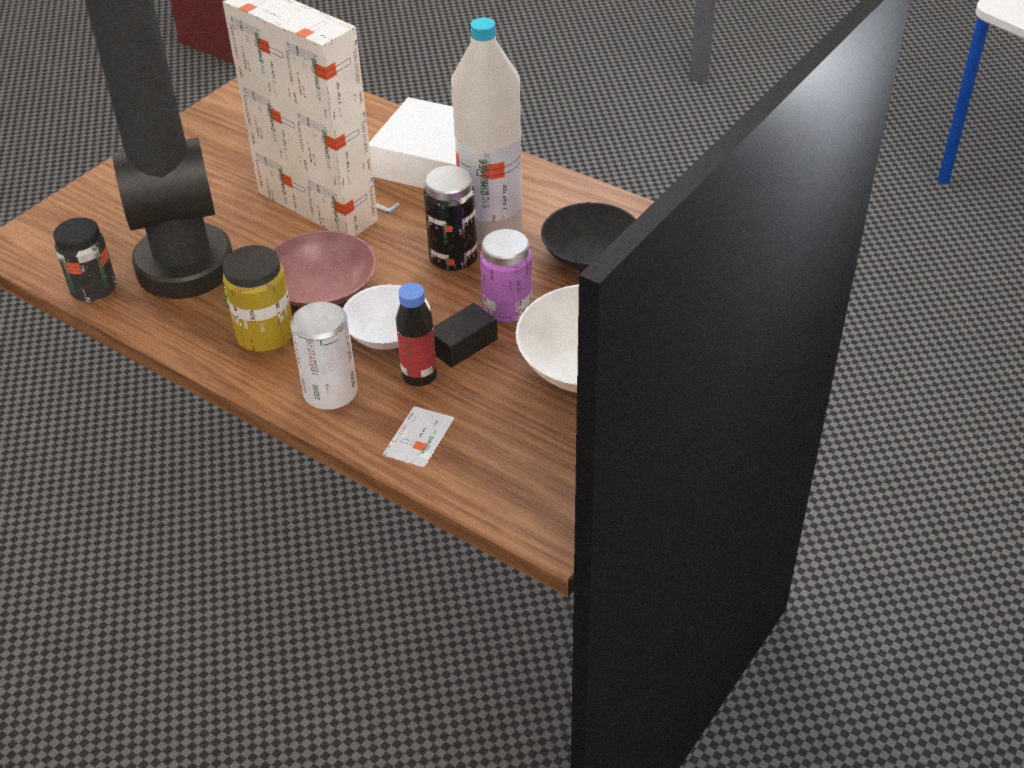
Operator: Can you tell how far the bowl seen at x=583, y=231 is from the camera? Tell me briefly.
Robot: In camera coordinates, the bowl seen at x=583, y=231 has a depth of 6.0 ft.
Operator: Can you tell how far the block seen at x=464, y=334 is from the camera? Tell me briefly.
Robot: In camera coordinates, the block seen at x=464, y=334 has a depth of 5.3 ft.
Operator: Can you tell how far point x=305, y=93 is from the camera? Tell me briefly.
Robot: In camera coordinates, point x=305, y=93 has a depth of 5.6 ft.
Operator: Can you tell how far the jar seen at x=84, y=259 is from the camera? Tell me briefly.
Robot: In camera coordinates, the jar seen at x=84, y=259 has a depth of 5.5 ft.
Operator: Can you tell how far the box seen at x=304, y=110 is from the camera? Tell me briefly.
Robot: In camera coordinates, the box seen at x=304, y=110 has a depth of 5.6 ft.
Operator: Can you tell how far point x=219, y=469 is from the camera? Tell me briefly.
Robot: In camera coordinates, point x=219, y=469 has a depth of 8.3 ft.
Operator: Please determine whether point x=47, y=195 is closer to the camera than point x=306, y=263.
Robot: nope
